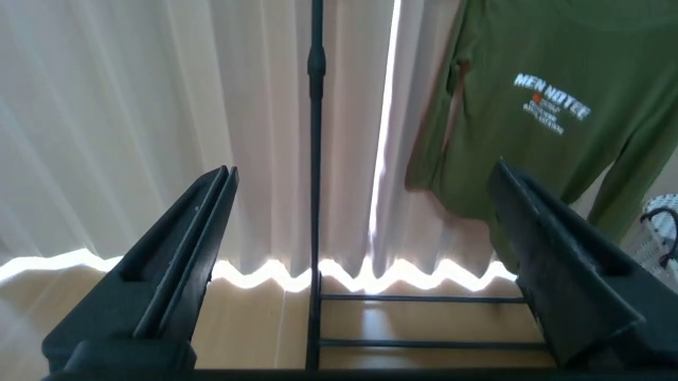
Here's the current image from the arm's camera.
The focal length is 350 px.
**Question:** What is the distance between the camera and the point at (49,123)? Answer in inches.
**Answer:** Roughly 34.2 in from the viewpoint.

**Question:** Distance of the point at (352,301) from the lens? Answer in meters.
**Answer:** Somewhere near 1.139 m.

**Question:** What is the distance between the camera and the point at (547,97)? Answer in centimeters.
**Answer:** About 62.4 cm from the camera.

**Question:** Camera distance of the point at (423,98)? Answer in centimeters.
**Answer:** Close to 82.4 cm.

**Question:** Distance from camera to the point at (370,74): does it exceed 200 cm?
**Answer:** no

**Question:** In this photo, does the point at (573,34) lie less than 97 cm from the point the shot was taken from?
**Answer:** yes

